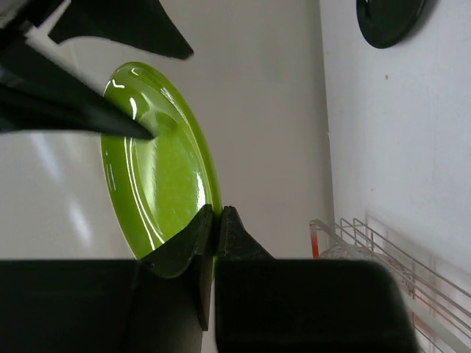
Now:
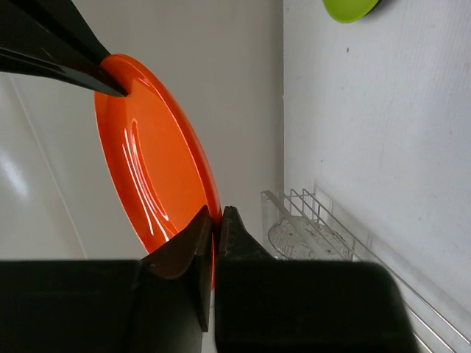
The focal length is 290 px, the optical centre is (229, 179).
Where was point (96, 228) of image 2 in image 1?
hidden
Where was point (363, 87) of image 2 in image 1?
[406, 107]
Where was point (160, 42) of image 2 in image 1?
[214, 88]
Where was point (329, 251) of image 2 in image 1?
hidden
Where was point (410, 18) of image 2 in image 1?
[444, 36]
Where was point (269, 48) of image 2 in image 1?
[312, 88]
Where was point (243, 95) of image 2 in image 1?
[290, 132]
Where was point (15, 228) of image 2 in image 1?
hidden
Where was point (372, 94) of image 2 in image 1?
[416, 112]
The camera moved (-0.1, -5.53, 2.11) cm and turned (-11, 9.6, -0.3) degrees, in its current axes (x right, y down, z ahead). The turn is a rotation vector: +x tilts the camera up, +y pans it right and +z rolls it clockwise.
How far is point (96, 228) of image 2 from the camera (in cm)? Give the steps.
Match in image 1: hidden, so can't triangulate
Depth ~ 68.8 cm
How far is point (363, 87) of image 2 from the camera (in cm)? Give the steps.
Match in image 1: (406, 107)
Lens distortion: small
Without the rotation = (406, 107) rotated by (11, -9.6, 0.3) degrees = (354, 54)
Parallax in y = 54 - 87 = -33 px
Pixels from centre = 54 - 179 = -125 px
Depth = (focal length * move down - pixels from centre * move ahead) / parallax = (290 * (-5.53) - (-125) * 2.11) / (-33) = (-1603.7 - (-263.75)) / (-33) = -1339.95 / (-33) = 40.6 cm
